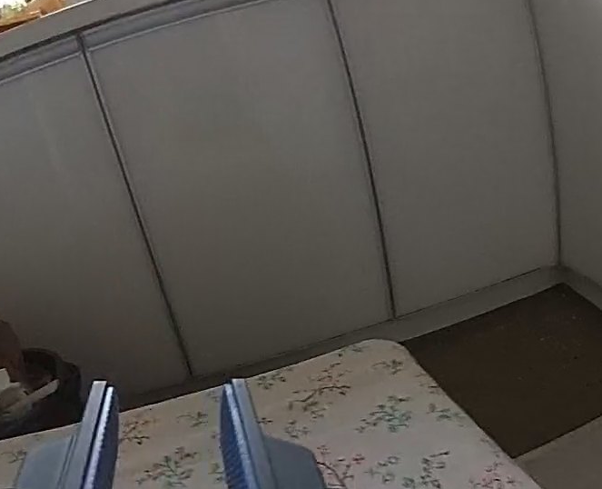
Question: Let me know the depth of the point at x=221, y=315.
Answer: 98.0 cm.

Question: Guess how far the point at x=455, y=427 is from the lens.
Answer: 45.5 cm.

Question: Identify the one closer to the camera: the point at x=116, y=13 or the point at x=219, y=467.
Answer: The point at x=219, y=467.

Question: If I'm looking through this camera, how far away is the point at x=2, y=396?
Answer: 63.0 cm.

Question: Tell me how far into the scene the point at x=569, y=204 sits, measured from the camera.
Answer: 103.5 cm.

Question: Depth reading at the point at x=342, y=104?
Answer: 91.2 cm.

